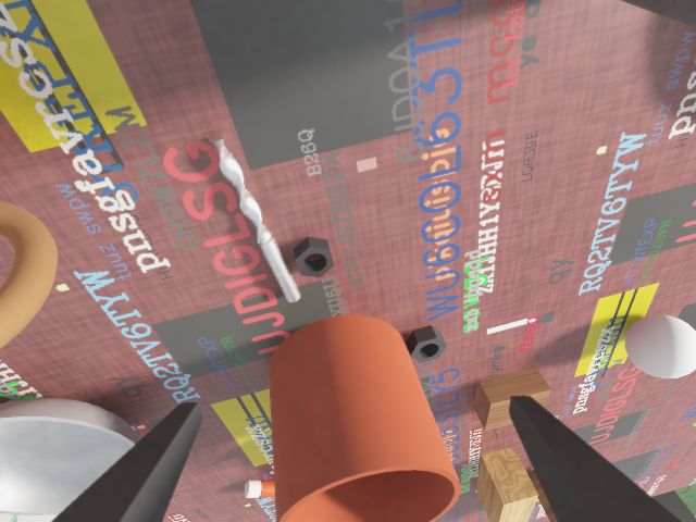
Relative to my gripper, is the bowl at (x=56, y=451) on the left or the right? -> It's left for the bowl at (x=56, y=451).
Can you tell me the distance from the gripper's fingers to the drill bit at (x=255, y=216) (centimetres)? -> It measures 9.2 cm.
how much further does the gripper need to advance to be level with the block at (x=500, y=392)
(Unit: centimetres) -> Around 14.3 cm to go.
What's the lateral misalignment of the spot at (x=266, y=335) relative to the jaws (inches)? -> 1.8 in to the left.
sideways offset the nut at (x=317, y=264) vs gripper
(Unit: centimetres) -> About 1.6 cm to the left, I think.
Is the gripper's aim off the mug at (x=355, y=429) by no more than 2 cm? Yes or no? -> no
